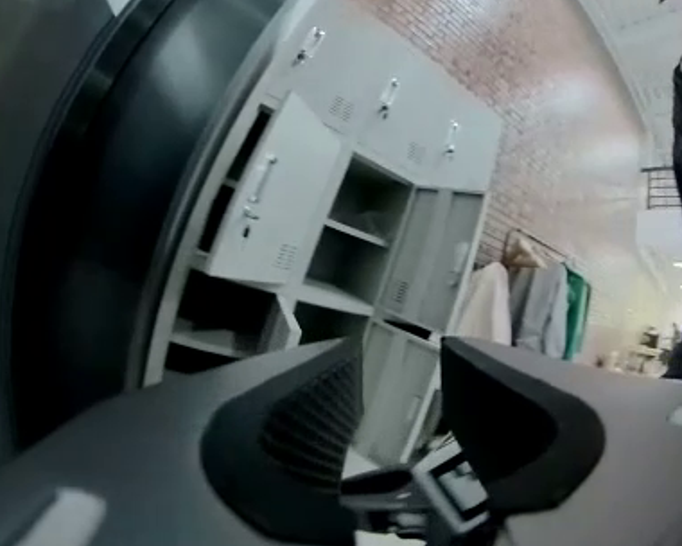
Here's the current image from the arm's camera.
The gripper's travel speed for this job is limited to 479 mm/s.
Question: What is the distance between the shut door at (266, 202) and point (530, 317), measured point to point? Report lengths in metres. Format: JSON
Answer: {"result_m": 1.50}

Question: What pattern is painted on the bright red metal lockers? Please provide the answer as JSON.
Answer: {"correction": "The metal lockers are not bright red; they are light grey.", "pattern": "No painted pattern is visible on them."}

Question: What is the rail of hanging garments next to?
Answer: The rail of hanging garments is next to the brick wall.

Question: i need the depth for point (519, 74)
Report lengths in metres. Format: JSON
Answer: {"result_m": 1.43}

Question: Are the camera and the shut door at (266, 202) less than 1 meter apart? Format: JSON
Answer: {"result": true}

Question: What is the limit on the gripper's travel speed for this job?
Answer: The gripper's travel speed is limited to 479 mm/s.

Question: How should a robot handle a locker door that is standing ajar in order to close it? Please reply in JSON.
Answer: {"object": "locker door", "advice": "Push gently on the outer face near the free edge, follow the arc of the hinge, and ensure that nothing is caught in the opening."}

Question: I'm trying to figure out if point (508, 167) or point (445, 194) is closer to the camera. Which? Format: JSON
Answer: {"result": "point (445, 194)"}

